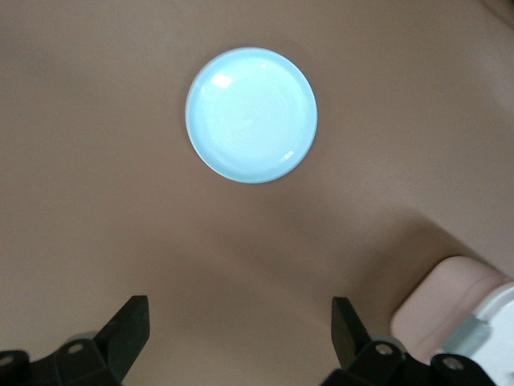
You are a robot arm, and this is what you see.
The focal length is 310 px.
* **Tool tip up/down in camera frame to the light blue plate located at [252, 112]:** Up
